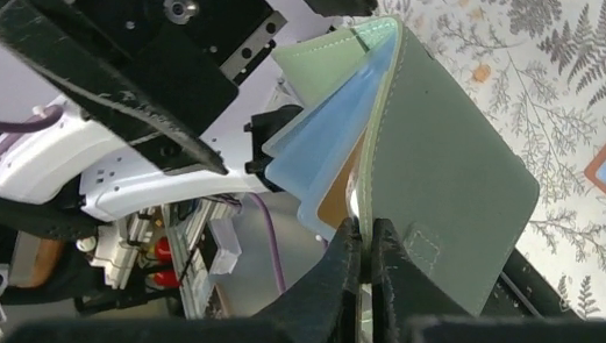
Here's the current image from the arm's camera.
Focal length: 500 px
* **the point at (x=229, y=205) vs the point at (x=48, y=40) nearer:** point at (x=48, y=40)
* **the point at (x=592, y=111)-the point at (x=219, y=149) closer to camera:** point at (x=592, y=111)
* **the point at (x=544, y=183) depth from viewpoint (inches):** 15.7
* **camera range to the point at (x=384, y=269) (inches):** 3.9
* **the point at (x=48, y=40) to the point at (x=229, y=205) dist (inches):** 26.8
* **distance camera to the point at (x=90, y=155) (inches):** 18.9
